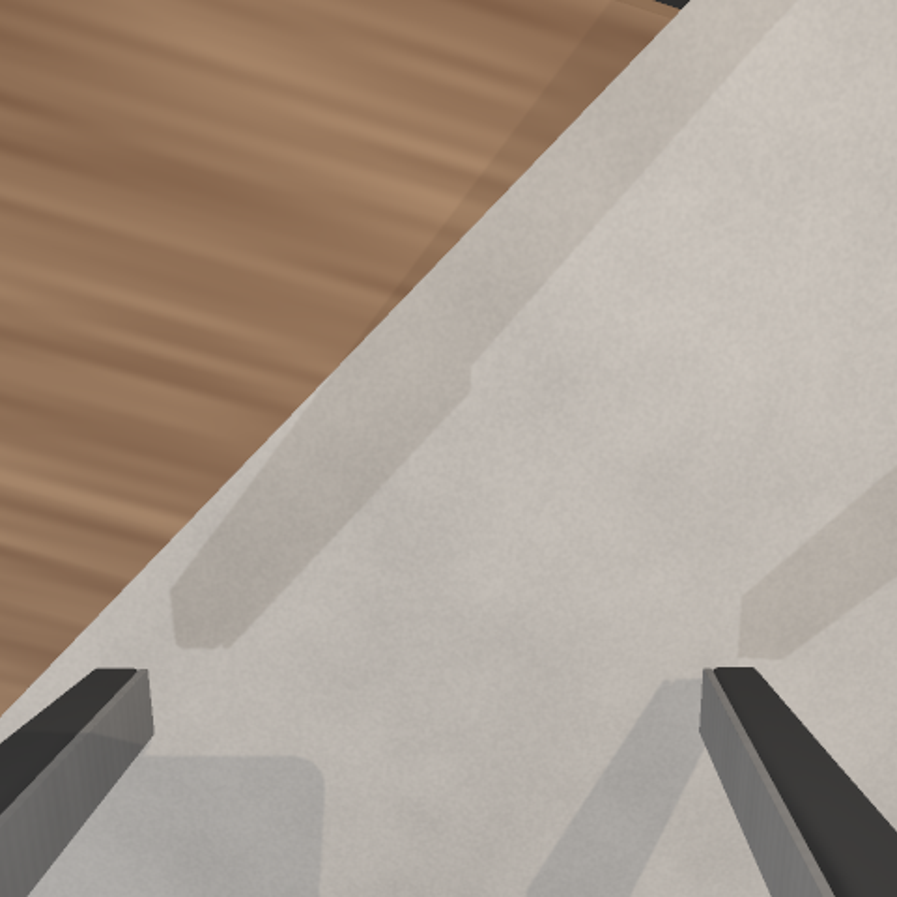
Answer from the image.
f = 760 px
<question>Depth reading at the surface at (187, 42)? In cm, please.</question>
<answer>9.3</answer>
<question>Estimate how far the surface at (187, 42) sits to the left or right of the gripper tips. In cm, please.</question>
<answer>left 2.8</answer>
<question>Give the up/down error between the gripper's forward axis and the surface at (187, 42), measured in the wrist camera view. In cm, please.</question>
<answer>up 8.4</answer>
